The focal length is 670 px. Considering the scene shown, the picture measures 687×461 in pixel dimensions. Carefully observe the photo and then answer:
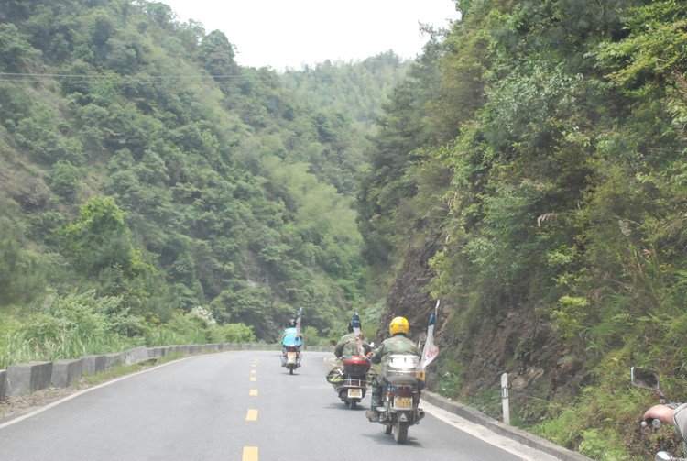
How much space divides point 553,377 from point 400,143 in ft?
91.3

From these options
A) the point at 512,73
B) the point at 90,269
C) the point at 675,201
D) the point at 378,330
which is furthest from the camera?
the point at 90,269

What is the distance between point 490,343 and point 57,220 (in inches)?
2180

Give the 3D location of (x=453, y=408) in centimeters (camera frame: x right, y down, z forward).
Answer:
(221, 356, 1335)

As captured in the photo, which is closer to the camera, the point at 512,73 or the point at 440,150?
the point at 512,73

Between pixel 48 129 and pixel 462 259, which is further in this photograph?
pixel 48 129

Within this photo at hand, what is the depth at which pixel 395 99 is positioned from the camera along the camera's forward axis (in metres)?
40.3

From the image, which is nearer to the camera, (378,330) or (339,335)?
(378,330)

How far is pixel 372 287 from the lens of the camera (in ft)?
154

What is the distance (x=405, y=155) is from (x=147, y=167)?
44583mm

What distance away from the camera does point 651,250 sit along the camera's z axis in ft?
31.3

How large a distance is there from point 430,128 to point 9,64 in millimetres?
61669

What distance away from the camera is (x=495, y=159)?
686 inches

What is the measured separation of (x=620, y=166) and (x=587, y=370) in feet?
10.8

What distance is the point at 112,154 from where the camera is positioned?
74562 millimetres

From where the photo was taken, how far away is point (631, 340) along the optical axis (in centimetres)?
883

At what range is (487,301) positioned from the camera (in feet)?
49.3

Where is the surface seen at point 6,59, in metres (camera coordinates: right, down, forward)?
(-36.40, -18.52, 72.00)

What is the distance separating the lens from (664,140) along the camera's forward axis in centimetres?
1059

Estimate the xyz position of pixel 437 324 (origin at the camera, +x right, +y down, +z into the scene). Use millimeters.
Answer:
(2824, 2838, 20031)

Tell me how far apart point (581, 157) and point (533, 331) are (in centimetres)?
339

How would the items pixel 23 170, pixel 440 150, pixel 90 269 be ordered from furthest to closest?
1. pixel 23 170
2. pixel 90 269
3. pixel 440 150

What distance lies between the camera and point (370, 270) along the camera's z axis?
154 ft
